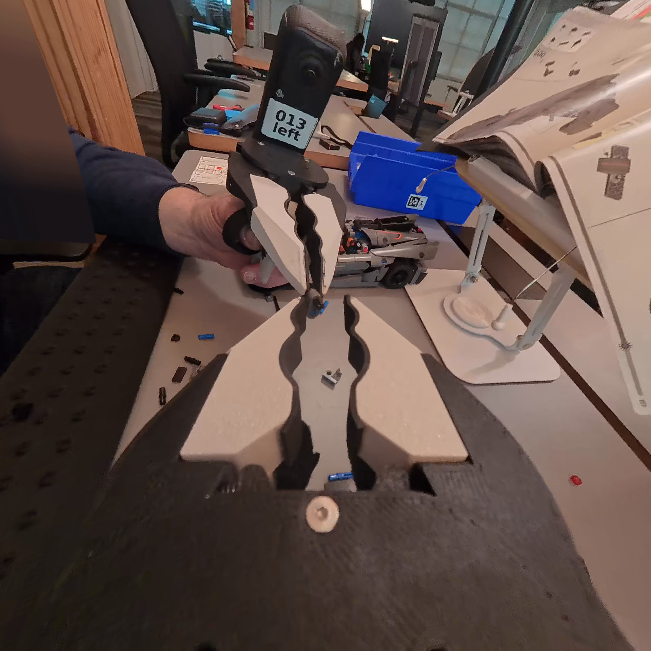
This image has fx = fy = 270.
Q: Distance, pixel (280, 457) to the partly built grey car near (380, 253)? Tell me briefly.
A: Estimated: 35.0 centimetres.
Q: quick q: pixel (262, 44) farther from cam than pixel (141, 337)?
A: yes
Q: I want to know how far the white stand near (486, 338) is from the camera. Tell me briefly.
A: 37.7 centimetres from the camera.
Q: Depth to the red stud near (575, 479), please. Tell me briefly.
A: That's 25.8 centimetres.
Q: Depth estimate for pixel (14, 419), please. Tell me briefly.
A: 19.9 centimetres, roughly.
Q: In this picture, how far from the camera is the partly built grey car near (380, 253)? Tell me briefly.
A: The camera is 38.3 centimetres from the partly built grey car near (380, 253).
